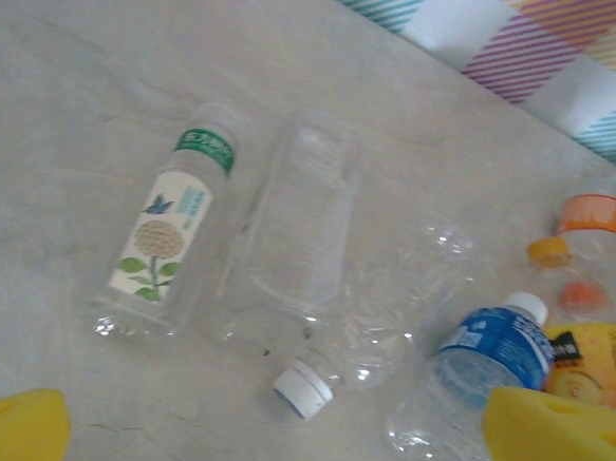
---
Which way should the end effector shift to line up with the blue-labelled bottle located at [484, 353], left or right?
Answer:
right
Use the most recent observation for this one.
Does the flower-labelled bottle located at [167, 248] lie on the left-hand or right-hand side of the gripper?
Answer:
left
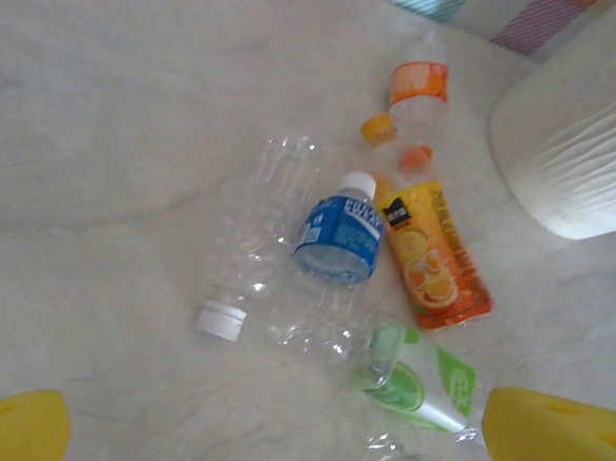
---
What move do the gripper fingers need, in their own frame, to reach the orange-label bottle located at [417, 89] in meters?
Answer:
right: 0.149; up: 0.039; forward: 0.383
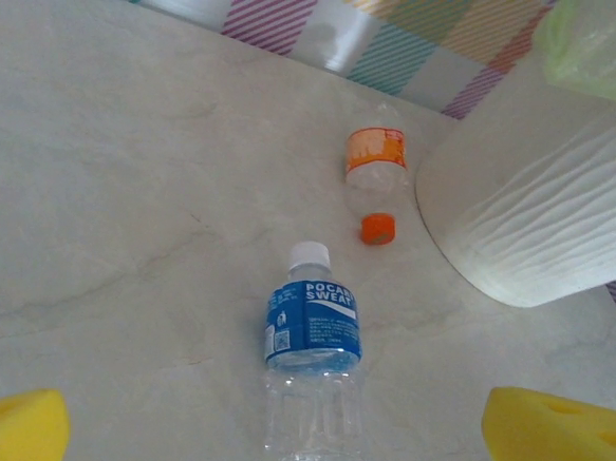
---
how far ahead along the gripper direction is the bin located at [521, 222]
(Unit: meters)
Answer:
0.277
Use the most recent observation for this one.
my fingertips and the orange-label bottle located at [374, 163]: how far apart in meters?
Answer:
0.339
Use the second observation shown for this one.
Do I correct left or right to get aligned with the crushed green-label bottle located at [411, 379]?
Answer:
right
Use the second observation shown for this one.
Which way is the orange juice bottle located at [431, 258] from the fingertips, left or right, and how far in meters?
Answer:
right: 0.134
